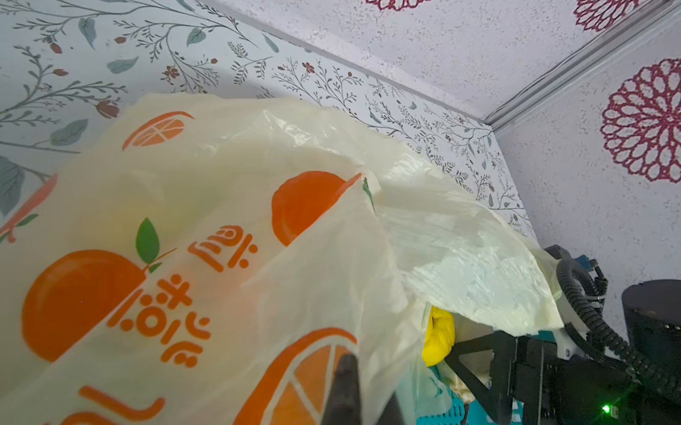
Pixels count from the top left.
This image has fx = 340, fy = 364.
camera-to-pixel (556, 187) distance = 70.7 cm
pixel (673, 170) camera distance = 55.0 cm
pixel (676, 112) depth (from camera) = 54.6 cm
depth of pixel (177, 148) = 19.9 cm
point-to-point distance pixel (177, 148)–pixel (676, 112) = 77.4 cm
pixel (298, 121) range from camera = 22.5 cm
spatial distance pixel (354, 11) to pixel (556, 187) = 54.5 cm
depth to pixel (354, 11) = 49.5 cm
